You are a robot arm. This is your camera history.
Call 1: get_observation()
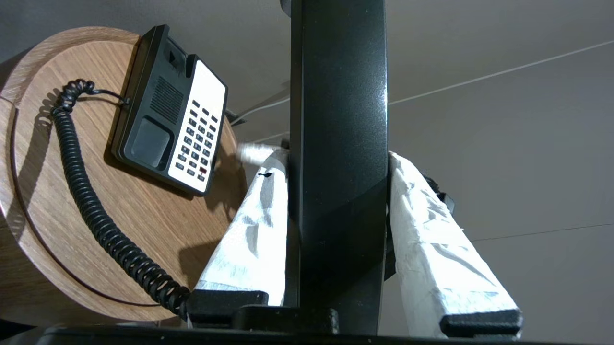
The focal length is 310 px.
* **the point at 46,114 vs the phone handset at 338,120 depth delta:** 21.6cm
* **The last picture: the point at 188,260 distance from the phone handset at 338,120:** 43.8cm
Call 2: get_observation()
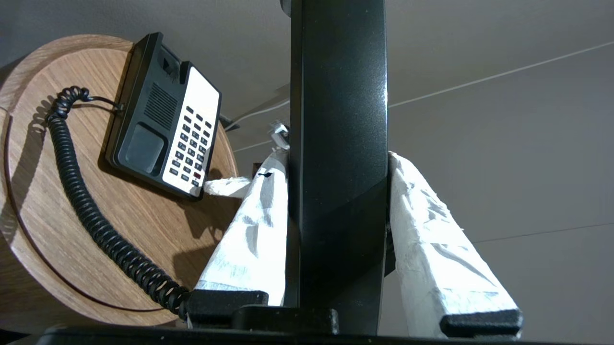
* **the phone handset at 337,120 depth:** 9.6cm
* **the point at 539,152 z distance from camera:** 87.8cm
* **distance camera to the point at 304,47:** 9.6cm
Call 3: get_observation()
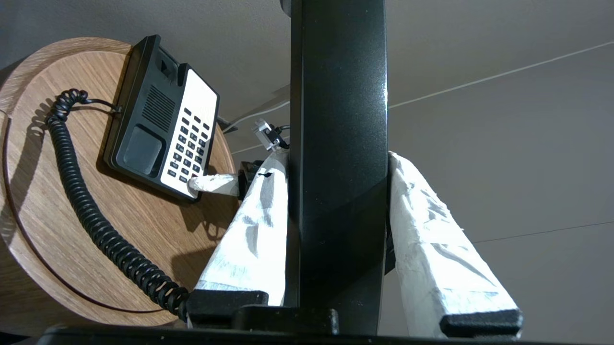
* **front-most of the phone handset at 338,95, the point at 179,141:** the phone handset at 338,95
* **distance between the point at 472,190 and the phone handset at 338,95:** 96.1cm
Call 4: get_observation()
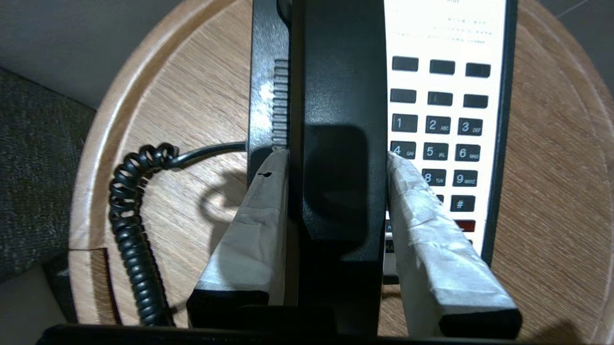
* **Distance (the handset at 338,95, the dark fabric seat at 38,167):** 47.9cm
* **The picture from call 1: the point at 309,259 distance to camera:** 9.9cm
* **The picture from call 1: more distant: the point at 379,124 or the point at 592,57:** the point at 592,57
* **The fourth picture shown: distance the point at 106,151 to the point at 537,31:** 32.0cm
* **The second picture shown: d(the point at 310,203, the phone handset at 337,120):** 2.7cm
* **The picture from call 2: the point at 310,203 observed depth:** 9.4cm
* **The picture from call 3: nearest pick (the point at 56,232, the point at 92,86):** the point at 56,232
